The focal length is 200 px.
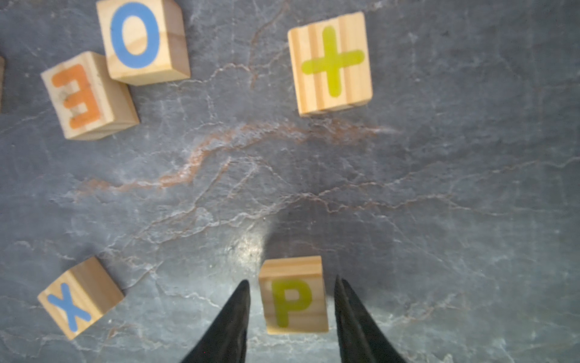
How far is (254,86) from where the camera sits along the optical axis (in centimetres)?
9.5

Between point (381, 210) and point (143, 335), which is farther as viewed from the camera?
point (143, 335)

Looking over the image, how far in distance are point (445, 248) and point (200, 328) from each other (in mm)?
137

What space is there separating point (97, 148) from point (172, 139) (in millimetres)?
45

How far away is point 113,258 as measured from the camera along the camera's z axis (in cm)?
11.8

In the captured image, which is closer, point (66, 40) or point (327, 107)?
point (327, 107)

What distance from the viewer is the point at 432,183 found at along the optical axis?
0.093 metres

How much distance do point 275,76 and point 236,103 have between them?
0.021m

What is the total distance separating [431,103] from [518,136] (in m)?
0.038

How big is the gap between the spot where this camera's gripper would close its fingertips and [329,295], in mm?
23

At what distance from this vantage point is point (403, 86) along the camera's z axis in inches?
3.48

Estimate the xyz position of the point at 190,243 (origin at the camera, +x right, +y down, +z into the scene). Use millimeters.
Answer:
(-55, 34, 111)

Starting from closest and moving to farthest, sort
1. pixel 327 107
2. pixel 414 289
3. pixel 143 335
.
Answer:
pixel 327 107, pixel 414 289, pixel 143 335

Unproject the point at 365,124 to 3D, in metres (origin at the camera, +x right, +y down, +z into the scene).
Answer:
(0.034, -0.022, 0.092)

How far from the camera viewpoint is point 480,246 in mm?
94

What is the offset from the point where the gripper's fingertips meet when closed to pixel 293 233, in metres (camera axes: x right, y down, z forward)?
(0.001, -0.024, 0.008)

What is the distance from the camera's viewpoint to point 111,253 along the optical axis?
11.8cm

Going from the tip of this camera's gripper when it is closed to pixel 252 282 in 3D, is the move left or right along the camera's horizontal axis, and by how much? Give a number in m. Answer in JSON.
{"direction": "left", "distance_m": 0.021}

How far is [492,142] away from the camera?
8.8 cm

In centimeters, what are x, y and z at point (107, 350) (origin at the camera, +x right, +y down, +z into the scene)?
(-11.6, 10.2, 12.9)

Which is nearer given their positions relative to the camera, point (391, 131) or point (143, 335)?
point (391, 131)

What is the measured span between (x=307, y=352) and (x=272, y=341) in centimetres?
2.0

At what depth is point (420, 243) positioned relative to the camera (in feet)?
0.319

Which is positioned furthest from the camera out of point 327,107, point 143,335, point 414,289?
point 143,335

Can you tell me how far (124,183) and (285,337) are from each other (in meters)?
0.118

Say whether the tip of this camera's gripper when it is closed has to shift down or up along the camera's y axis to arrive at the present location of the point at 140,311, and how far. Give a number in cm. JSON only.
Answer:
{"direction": "down", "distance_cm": 2.4}

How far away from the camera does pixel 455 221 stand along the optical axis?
94 mm
